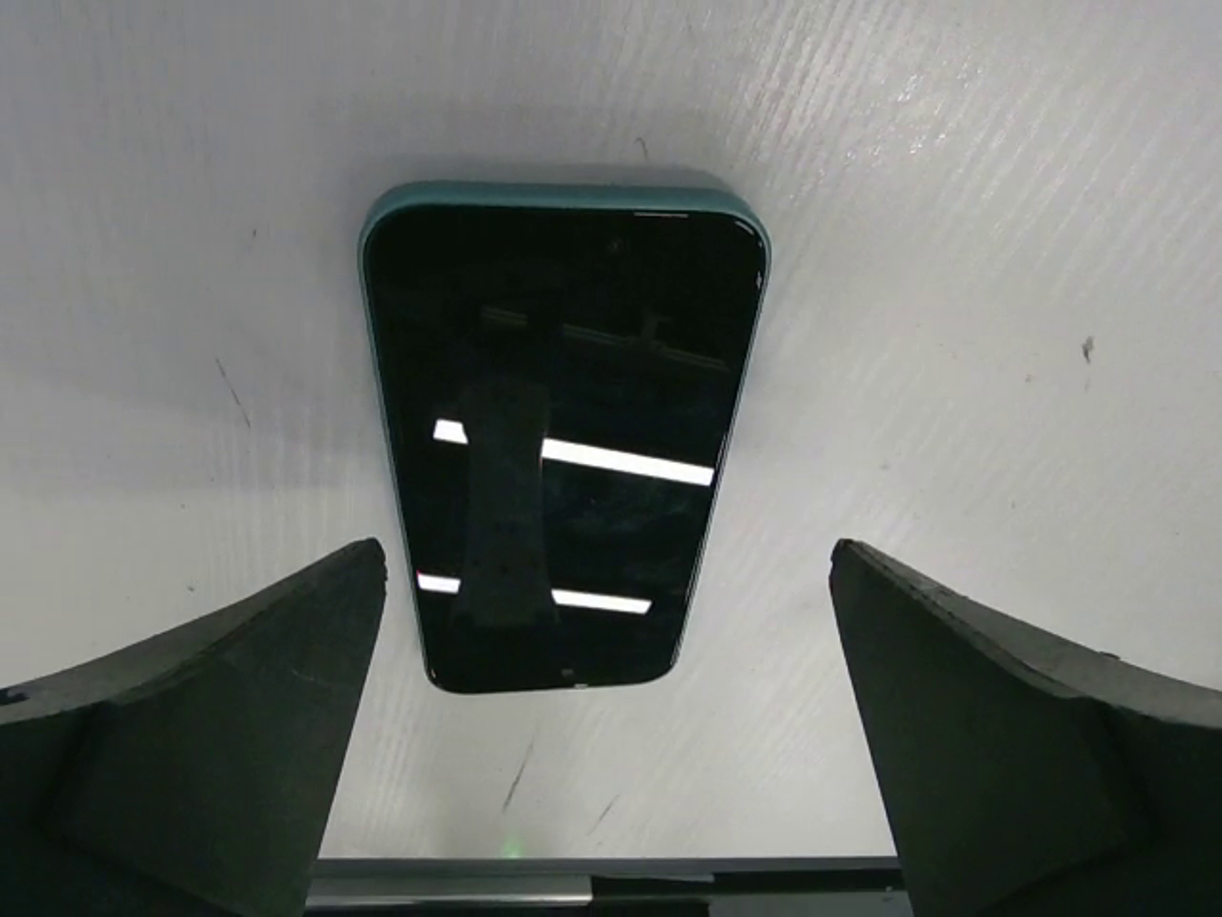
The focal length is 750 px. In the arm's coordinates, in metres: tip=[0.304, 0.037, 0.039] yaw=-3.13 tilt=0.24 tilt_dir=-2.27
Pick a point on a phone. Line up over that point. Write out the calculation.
Phone: pixel (562, 329)
Spot straight below the gripper: (592, 485)
Error right in the image ≈ -0.006 m
Error up in the image ≈ 0.040 m
Image right, in the arm's axes = (cos(yaw), sin(yaw)) = (cos(-3.13), sin(-3.13)) = (-1.000, -0.012)
Image up, in the arm's axes = (-sin(yaw), cos(yaw)) = (0.012, -1.000)
Move = error right × image right + error up × image up = -0.006 × (-1.000, -0.012) + 0.040 × (0.012, -1.000) = (0.006, -0.040) m
Target = tip + move = (0.304, 0.037) + (0.006, -0.040) = (0.310, -0.003) m
Distance to move = √(0.006² + (-0.040)²) = 0.040 m
Lined up before the move (within 0.02 m)? 0.040 ≥ 0.02, so no
